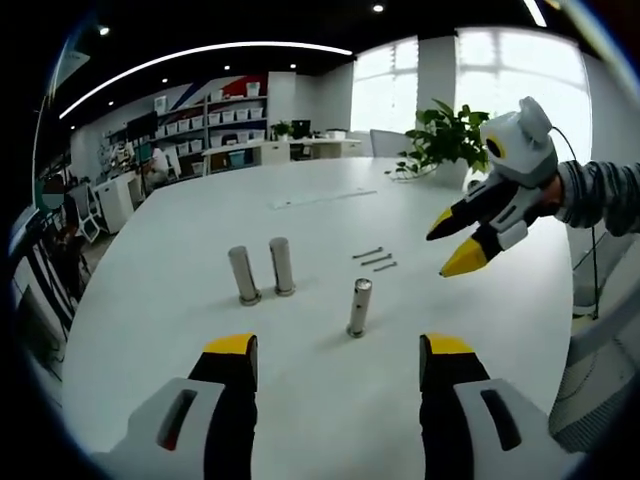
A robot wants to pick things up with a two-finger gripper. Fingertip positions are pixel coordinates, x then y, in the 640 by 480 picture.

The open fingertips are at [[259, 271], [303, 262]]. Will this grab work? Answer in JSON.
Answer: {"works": true}

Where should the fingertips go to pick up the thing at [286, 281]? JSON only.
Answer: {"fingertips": [[263, 269], [300, 264]]}

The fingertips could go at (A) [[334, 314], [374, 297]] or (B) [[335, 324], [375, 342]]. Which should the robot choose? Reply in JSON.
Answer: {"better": "A", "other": "misses"}

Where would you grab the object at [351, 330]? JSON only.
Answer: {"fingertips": [[338, 306], [380, 313]]}

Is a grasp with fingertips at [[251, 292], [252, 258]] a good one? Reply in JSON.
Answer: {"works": true}

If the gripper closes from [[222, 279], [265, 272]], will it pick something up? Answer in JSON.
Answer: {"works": true}

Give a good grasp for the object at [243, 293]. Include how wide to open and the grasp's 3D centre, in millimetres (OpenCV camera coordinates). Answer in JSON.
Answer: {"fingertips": [[228, 277], [258, 273]], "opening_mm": 34, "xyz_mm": [-92, 32, 204]}

